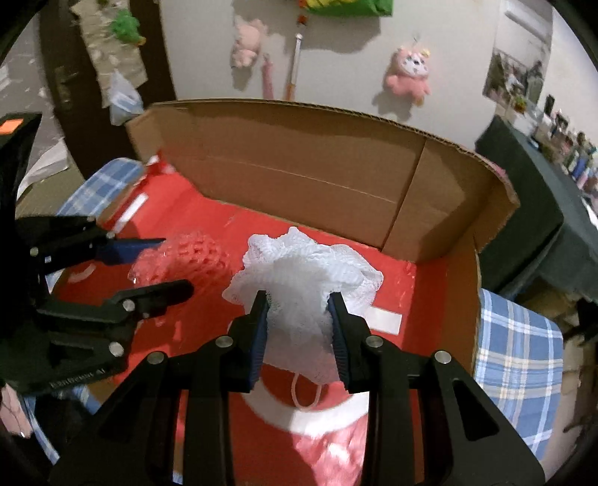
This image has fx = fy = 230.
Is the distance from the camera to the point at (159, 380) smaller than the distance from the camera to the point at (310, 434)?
Yes
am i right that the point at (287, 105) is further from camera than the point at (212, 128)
No
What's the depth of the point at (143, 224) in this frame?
From where the picture was taken, the point at (143, 224) is about 23.2 cm away.
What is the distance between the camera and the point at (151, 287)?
Relative to the camera, the point at (151, 287) sits at a depth of 11.1 cm.
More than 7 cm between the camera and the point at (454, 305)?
Yes
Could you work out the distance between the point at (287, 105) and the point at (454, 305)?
The segment joining the point at (287, 105) and the point at (454, 305) has a length of 20.6 cm.
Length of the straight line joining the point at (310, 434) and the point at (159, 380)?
From the point at (310, 434) to the point at (159, 380) it is 14.8 cm.
